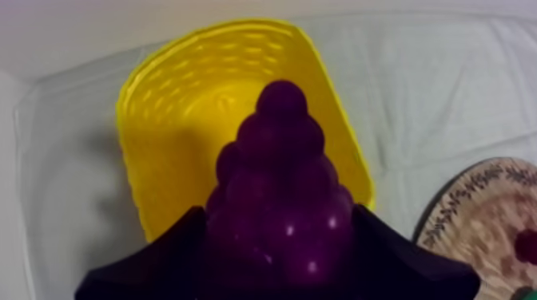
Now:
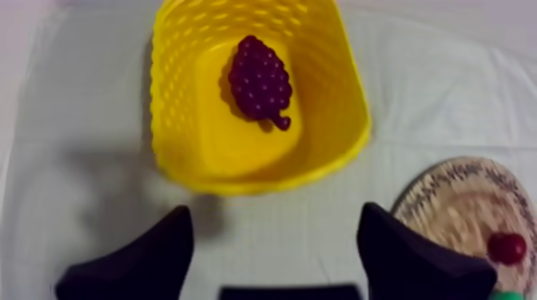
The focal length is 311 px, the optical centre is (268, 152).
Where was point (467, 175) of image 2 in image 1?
[487, 181]
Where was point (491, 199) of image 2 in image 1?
[515, 198]
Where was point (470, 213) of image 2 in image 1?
[494, 220]
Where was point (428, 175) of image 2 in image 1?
[446, 194]
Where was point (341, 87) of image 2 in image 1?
[337, 141]
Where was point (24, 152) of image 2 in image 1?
[37, 247]
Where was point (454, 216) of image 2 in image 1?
[478, 228]
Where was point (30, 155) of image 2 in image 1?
[44, 249]
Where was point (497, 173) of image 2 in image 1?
[518, 170]
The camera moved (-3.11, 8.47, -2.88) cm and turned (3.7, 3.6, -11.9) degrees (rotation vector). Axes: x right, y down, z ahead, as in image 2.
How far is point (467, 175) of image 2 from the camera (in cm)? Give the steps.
Match in image 1: (487, 181)
Lens distortion: too large to triangulate
Depth by eye ≈ 37.2 cm
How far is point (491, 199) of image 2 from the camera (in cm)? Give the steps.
Match in image 1: (515, 198)
Lens distortion: too large to triangulate
Depth by eye ≈ 37.1 cm
